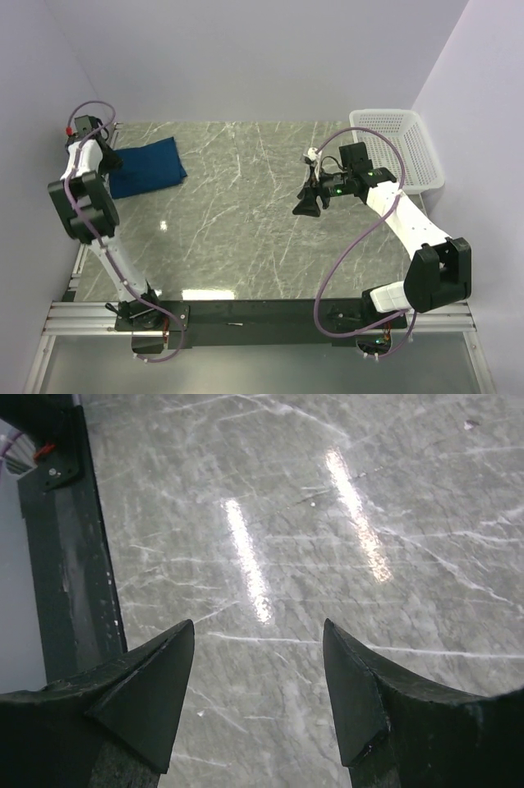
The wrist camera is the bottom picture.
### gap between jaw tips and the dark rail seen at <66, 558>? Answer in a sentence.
The gap is 14.8 inches.

